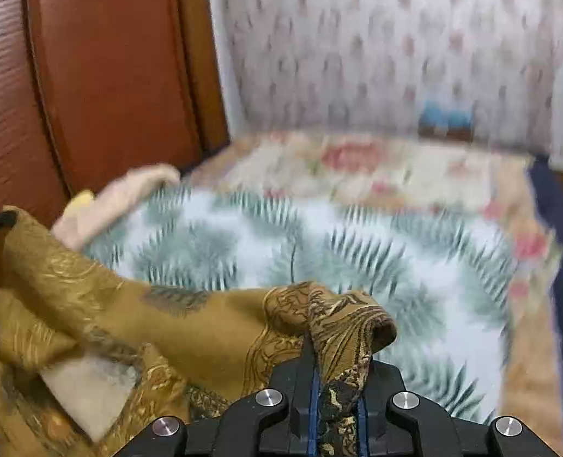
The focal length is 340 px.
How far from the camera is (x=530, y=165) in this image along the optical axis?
109.7 cm

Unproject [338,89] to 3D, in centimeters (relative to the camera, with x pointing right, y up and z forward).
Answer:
(34.9, 92.7, 206.9)

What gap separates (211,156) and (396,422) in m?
1.516

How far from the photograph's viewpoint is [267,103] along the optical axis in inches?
92.50

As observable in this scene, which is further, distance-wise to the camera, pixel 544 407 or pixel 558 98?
pixel 558 98

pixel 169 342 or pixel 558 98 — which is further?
pixel 558 98

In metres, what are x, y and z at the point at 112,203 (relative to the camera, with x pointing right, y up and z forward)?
(-0.291, 0.044, 0.524)

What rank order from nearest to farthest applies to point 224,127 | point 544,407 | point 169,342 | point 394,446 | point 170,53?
1. point 394,446
2. point 169,342
3. point 544,407
4. point 170,53
5. point 224,127

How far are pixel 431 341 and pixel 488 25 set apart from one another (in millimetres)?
2031

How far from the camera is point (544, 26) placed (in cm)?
122.3

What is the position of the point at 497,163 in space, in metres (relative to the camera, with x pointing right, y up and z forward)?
(0.855, 0.276, 1.133)

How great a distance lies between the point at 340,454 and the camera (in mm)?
68

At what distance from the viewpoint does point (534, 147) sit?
5.339ft

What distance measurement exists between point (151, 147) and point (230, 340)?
4.372ft

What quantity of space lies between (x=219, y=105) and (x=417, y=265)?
2.372 metres

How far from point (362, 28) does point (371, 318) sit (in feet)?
7.097

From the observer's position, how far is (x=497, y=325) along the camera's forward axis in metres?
0.242

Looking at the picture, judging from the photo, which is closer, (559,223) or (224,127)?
(559,223)

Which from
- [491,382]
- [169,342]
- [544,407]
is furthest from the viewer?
[544,407]

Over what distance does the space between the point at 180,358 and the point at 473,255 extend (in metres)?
0.311

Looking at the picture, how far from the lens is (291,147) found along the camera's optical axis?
4.872 ft

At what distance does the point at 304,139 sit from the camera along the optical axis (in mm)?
1550

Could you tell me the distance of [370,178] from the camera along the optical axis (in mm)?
1134
